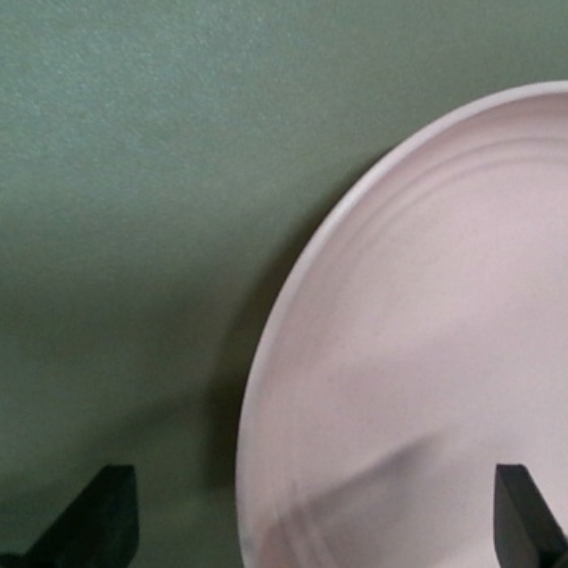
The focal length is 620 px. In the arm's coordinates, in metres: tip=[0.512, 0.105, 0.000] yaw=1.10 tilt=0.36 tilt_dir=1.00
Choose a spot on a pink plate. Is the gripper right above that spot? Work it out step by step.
Pink plate: pixel (552, 288)
Going straight down, the gripper lands at: (313, 475)
Error right in the picture ~ 0.082 m
Error up in the picture ~ 0.043 m
Picture right, in the arm's axes = (cos(yaw), sin(yaw)) = (cos(1.10), sin(1.10)) = (0.454, 0.891)
Picture up, in the arm's axes = (-sin(yaw), cos(yaw)) = (-0.891, 0.454)
Move = error right * picture right + error up * picture up = 0.082 * (0.454, 0.891) + 0.043 * (-0.891, 0.454) = (-0.001, 0.093) m
Target = tip + move = (0.512, 0.105) + (-0.001, 0.093) = (0.511, 0.198) m
Distance to move = sqrt((-0.001)**2 + 0.093**2) = 0.093 m
Lined up (within 0.02 m)? 0.093 >= 0.02, so no
